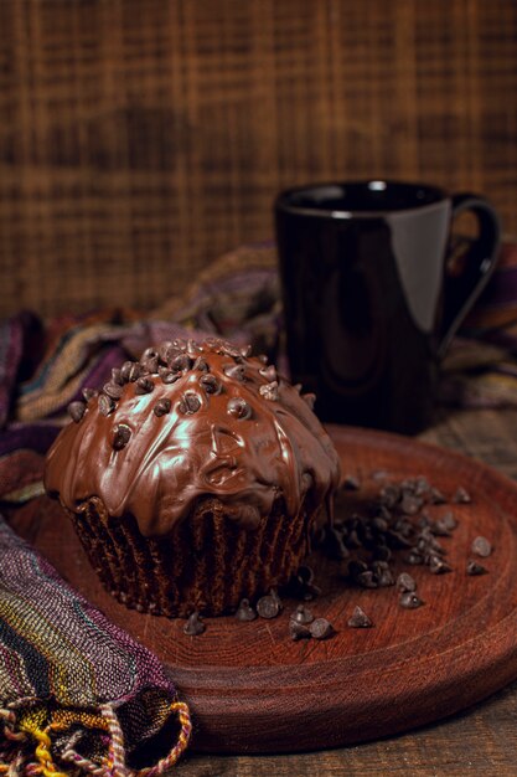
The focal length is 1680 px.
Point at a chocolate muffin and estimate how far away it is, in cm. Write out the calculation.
Location: (194, 478)
Opposite edges: (75, 523), (322, 428)
Apparent size = √((322 − 75)² + (523 − 428)²) = 265 px
Real size ≈ 8.9 cm
Distance from the camera = focal length × real size / apparent size = 1680 × 8.9 / 265 = 56.4 cm
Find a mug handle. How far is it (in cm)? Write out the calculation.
Location: (470, 264)
Opposite edges: (443, 355), (485, 200)
Apparent size = √((485 − 443)² + (355 − 200)²) = 161 px
Real size ≈ 7.2 cm
Distance from the camera = focal length × real size / apparent size = 1680 × 7.2 / 161 = 75.1 cm
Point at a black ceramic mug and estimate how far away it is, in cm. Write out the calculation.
Location: (377, 294)
Opposite edges: (360, 423), (389, 183)
Apparent size = √((389 − 360)² + (423 − 183)²) = 242 px
Real size ≈ 10.3 cm
Distance from the camera = focal length × real size / apparent size = 1680 × 10.3 / 242 = 71.5 cm
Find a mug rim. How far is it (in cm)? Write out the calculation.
Location: (360, 212)
Opposite edges: (275, 201), (449, 195)
Apparent size = √((449 − 275)² + (201 − 195)²) = 174 px
Real size ≈ 7.4 cm
Distance from the camera = focal length × real size / apparent size = 1680 × 7.4 / 174 = 71.4 cm
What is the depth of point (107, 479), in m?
0.56
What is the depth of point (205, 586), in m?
0.56
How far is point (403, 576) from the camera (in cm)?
57.8
